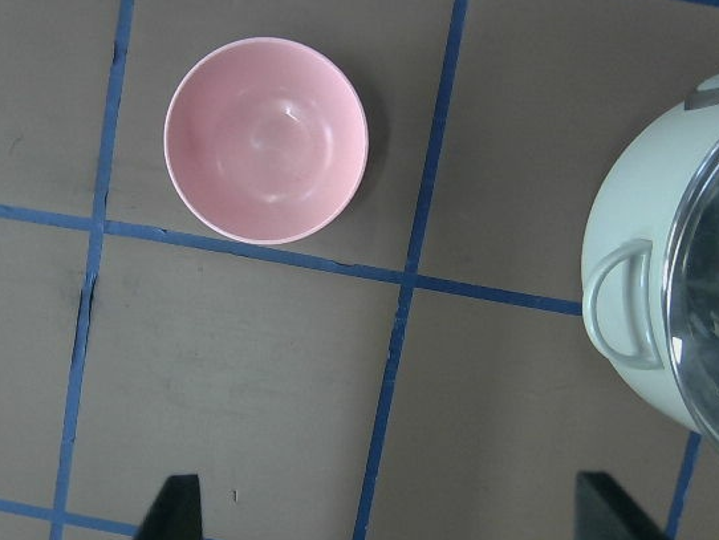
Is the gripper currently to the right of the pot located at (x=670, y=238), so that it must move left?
Nope
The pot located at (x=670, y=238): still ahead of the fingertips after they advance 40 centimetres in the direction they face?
Nope
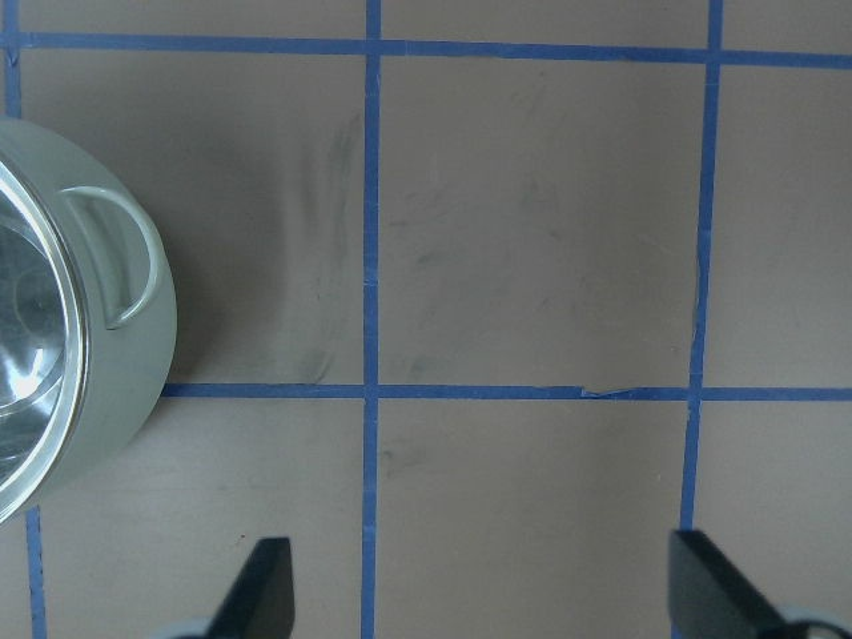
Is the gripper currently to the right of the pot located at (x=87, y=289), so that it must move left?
Yep
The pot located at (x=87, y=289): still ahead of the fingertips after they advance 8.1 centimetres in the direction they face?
Yep
